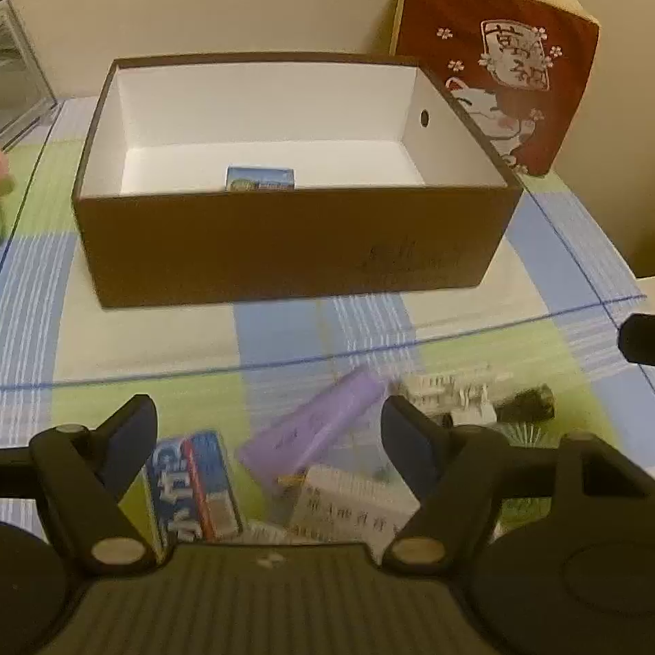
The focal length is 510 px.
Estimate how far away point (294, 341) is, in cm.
40.7
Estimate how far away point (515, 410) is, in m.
0.348
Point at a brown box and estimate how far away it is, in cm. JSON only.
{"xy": [403, 199], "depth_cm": 35.9}
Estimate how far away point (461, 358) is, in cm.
40.2
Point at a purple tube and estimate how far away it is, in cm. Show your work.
Pixel: (284, 447)
Opposite edges: (253, 476), (369, 368)
Size in the image = sqrt((369 - 253)^2 + (476 - 368)^2) = 158 px
True size ≈ 11.1 cm
Distance from the camera = focal length * true size / size in the image = 510 * 11.1 / 158 = 35.8 cm
